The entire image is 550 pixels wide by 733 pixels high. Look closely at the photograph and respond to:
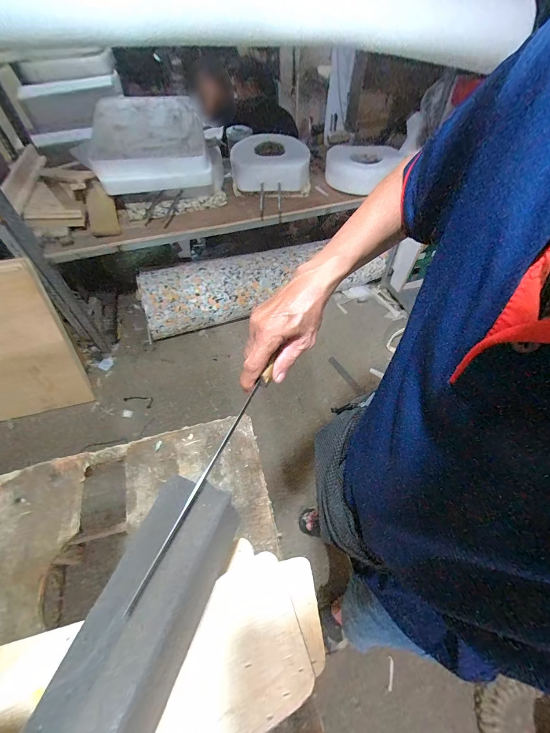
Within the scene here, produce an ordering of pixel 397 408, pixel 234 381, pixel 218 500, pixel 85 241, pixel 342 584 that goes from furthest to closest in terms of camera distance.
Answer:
1. pixel 234 381
2. pixel 85 241
3. pixel 342 584
4. pixel 397 408
5. pixel 218 500

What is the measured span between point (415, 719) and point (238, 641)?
1.080 metres

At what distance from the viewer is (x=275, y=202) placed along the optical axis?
1475 millimetres

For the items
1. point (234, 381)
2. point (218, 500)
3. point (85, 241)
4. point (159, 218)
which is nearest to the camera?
point (218, 500)

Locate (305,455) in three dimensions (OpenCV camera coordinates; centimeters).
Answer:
(13.8, 40.7, 136.8)

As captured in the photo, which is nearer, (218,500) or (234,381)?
(218,500)

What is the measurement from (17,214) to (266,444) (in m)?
1.357

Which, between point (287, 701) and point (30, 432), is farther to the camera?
point (30, 432)

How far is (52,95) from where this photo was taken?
5.661 feet

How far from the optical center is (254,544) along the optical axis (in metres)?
0.533

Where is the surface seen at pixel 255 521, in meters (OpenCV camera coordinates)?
(-0.036, 0.287, 0.557)

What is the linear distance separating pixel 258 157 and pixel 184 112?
35.7cm

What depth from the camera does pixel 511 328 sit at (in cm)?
14.6

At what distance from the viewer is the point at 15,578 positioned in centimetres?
51.1

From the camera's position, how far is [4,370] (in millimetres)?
1378

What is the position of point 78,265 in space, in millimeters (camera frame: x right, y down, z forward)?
(-1066, -545, 1625)

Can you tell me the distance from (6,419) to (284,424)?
135.9 centimetres

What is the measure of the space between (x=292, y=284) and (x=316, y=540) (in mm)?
1129

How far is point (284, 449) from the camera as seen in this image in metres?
1.388

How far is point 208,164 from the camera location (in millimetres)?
1284

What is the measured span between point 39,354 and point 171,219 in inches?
33.93

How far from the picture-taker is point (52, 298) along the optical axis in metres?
1.413
